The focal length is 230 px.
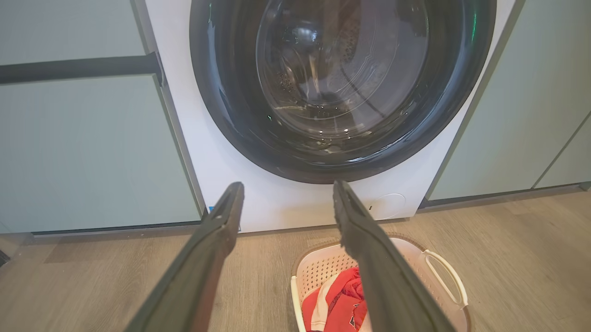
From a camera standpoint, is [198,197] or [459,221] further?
[459,221]

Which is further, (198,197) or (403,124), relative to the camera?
(198,197)

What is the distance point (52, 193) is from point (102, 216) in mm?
112

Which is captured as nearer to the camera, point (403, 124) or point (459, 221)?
point (403, 124)

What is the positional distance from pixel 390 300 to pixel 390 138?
1.464 ft

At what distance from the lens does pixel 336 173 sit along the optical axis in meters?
0.481

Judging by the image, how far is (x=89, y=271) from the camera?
0.568 meters

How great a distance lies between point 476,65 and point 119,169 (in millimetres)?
705

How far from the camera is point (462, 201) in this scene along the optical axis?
0.726m

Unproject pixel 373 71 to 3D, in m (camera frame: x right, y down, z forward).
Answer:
(0.152, -0.171, 0.433)

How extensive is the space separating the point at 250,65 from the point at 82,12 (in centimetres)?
24.4

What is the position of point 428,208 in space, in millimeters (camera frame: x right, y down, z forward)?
(454, 163, 760)

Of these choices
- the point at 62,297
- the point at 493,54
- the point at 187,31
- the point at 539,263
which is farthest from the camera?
the point at 539,263

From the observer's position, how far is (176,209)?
55.5 cm

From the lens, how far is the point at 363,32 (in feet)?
1.278

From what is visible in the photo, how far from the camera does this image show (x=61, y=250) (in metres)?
0.614

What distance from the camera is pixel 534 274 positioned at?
22.23 inches

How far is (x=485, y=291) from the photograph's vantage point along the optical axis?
537 mm

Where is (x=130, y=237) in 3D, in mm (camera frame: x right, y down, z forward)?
(-480, 227, 654)

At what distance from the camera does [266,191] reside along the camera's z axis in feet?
1.772

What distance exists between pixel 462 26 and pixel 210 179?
544mm

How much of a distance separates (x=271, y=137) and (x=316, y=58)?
168mm

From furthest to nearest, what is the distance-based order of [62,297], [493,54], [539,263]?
[539,263], [62,297], [493,54]
